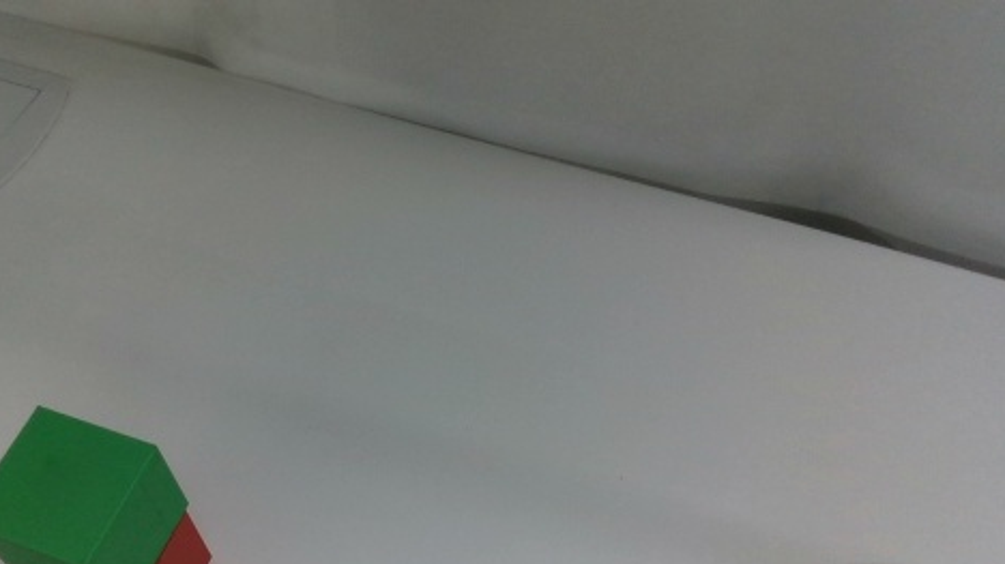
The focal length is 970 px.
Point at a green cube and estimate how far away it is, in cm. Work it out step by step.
Position in the image: (76, 511)
Edge pixels: (3, 461), (159, 551)
Size in the image = √((159 - 3)² + (551 - 461)²) = 180 px
Physical size ≈ 6.6 cm
Distance from the camera = focal length · physical size / size in the image = 970 · 6.6 / 180 = 35.6 cm
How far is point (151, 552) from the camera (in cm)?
37.2
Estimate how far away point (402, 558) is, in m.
0.432
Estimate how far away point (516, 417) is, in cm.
46.8
